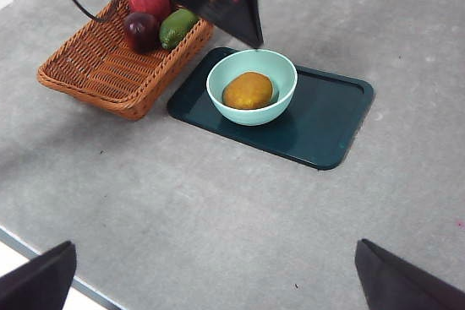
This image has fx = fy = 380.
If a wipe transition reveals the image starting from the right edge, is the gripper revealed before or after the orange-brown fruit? after
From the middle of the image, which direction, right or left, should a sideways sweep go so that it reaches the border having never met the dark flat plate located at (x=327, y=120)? left
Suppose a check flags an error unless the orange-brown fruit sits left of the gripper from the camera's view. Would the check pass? no
